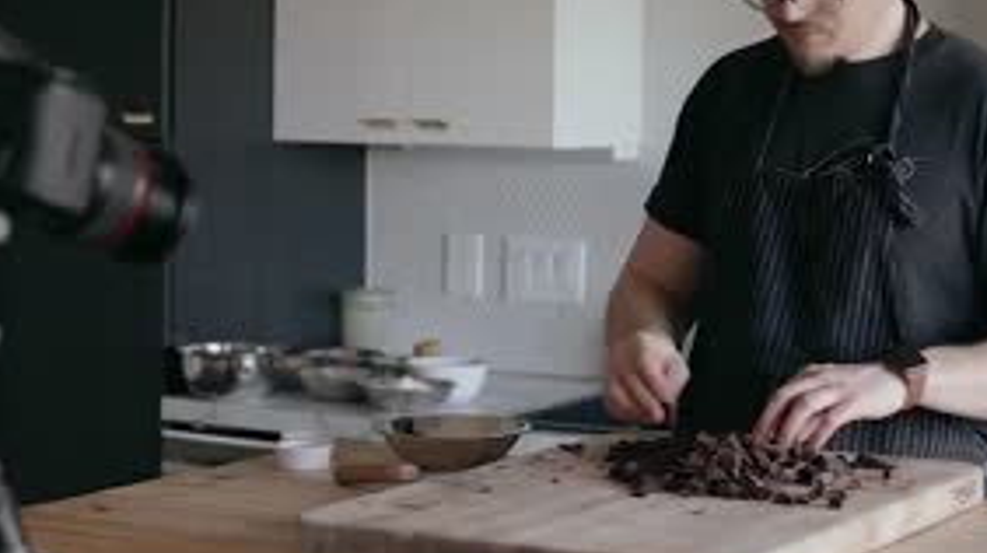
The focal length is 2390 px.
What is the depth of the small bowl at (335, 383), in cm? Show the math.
Edge pixels: (299, 375), (364, 375)
Real span ≈ 11.2 cm
Span in pixels = 364 − 299 = 65 px
Distance from the camera = focal length × real span / span in pixels = 2390 × 11.2 / 65 = 411.8 cm
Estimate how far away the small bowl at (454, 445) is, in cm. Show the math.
Edge pixels: (381, 430), (526, 430)
Real span ≈ 14.1 cm
Span in pixels = 526 − 381 = 145 px
Distance from the camera = focal length × real span / span in pixels = 2390 × 14.1 / 145 = 232.4 cm
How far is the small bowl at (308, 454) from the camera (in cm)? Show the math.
Edge pixels: (275, 451), (332, 451)
Real span ≈ 5.8 cm
Span in pixels = 332 − 275 = 57 px
Distance from the camera = focal length × real span / span in pixels = 2390 × 5.8 / 57 = 243.2 cm
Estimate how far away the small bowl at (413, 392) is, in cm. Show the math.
Edge pixels: (363, 392), (453, 390)
Real span ≈ 15.1 cm
Span in pixels = √((453 − 363)² + (392 − 390)²) = 90 px
Distance from the camera = focal length × real span / span in pixels = 2390 × 15.1 / 90 = 401.0 cm
